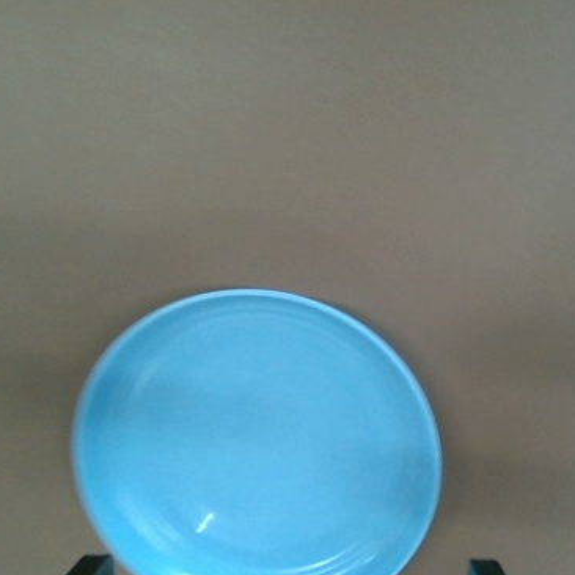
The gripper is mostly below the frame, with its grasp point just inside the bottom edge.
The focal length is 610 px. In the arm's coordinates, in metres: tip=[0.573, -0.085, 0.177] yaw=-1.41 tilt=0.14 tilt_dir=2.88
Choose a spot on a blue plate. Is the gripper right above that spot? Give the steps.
Blue plate: pixel (258, 451)
Going straight down, the gripper lands at: (332, 384)
Error right in the image ≈ -0.043 m
Error up in the image ≈ -0.041 m
Image right, in the arm's axes = (cos(yaw), sin(yaw)) = (cos(-1.41), sin(-1.41)) = (0.160, -0.987)
Image up, in the arm's axes = (-sin(yaw), cos(yaw)) = (0.987, 0.160)
Move = error right × image right + error up × image up = -0.043 × (0.160, -0.987) + (-0.041) × (0.987, 0.160) = (-0.047, 0.036) m
New position = tip + move = (0.573, -0.085) + (-0.047, 0.036) = (0.526, -0.049) m
Distance to move = √((-0.047)² + 0.036²) = 0.059 m
Lined up (within 0.02 m)? 0.059 ≥ 0.02, so no
